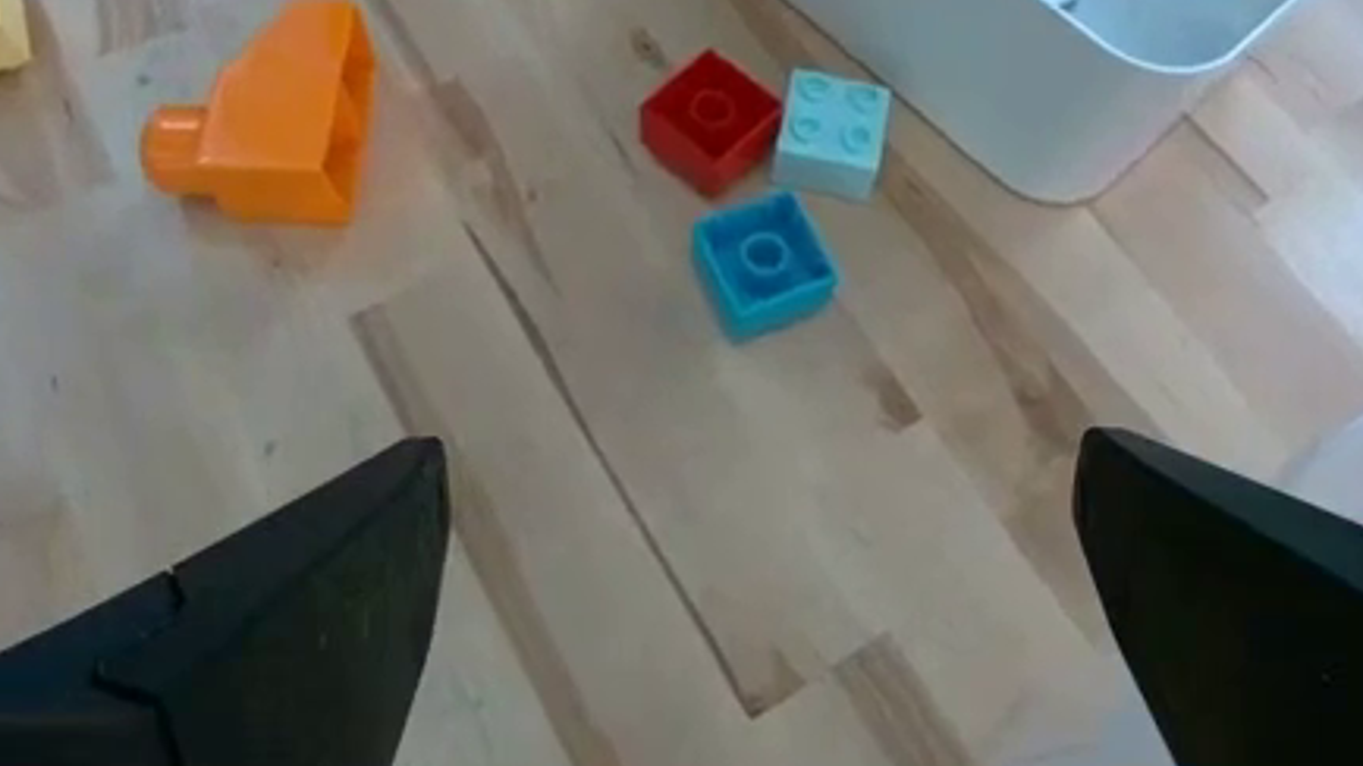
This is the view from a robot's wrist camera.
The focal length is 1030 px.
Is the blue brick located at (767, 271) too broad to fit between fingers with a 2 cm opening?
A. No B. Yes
B

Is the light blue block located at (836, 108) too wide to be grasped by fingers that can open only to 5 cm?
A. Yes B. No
B

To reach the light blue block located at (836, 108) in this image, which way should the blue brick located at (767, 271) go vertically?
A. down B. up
B

